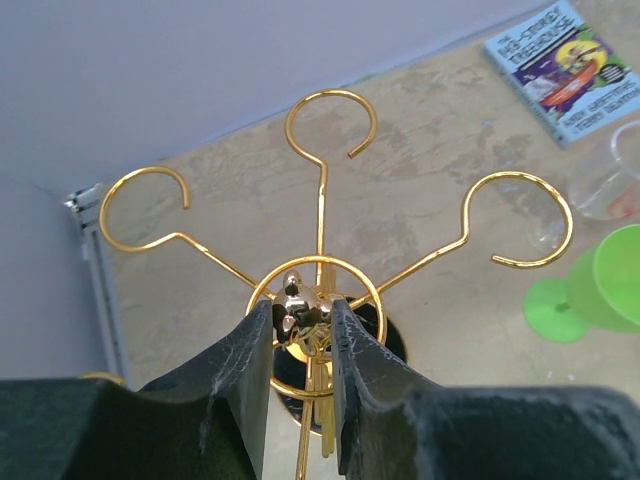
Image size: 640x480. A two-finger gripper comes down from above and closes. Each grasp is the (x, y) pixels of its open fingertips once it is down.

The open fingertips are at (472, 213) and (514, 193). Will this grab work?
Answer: No

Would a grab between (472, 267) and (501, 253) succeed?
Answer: No

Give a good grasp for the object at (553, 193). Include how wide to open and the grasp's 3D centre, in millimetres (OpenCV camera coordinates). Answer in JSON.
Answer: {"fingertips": [[449, 231], [477, 218]], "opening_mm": 40, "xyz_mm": [175, -23, 492]}

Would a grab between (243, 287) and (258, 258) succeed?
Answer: No

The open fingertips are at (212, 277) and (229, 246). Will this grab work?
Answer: Yes

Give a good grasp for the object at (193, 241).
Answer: [[198, 261], [209, 237]]

